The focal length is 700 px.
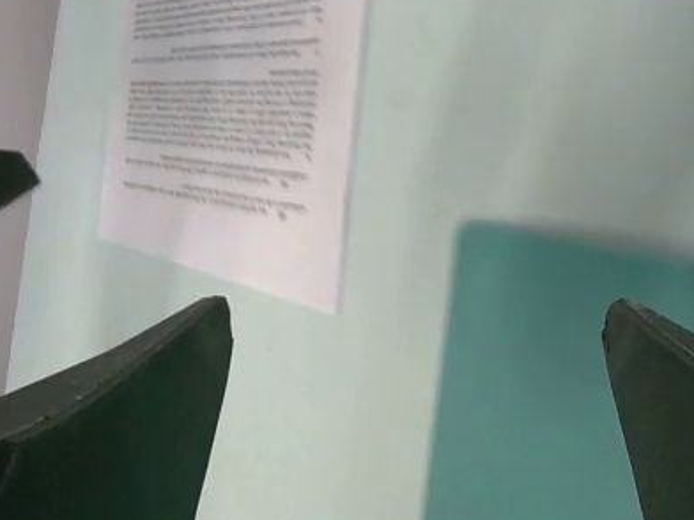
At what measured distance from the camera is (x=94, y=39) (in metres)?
0.43

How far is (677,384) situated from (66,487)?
0.09 meters

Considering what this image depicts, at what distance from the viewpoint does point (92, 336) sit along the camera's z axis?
43.3 centimetres

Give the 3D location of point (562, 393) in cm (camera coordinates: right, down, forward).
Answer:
(6.3, 3.9, 20.2)

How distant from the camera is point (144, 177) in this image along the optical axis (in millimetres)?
385

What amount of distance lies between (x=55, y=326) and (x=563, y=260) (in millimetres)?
378

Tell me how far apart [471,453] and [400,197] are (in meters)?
0.09

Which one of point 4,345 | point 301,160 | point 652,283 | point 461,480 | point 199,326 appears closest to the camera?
point 199,326

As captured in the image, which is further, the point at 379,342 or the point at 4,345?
the point at 4,345

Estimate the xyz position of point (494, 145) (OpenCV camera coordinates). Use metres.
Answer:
(0.047, -0.037, 0.217)

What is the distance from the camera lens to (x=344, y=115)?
0.27 meters

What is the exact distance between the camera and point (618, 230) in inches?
7.36

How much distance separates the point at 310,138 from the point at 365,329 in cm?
8.2

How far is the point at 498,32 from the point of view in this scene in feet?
0.70

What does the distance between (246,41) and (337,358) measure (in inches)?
5.84

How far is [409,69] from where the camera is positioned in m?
0.24

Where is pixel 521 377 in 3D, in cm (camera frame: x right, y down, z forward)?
(5.4, 3.6, 21.2)

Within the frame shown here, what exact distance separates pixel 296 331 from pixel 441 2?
0.468ft

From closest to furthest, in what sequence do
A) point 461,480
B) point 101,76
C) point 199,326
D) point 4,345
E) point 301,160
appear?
1. point 199,326
2. point 461,480
3. point 301,160
4. point 101,76
5. point 4,345

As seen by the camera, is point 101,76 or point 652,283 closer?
point 652,283

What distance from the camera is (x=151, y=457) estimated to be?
0.11 metres

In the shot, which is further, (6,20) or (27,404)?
(6,20)

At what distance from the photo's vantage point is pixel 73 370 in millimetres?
108
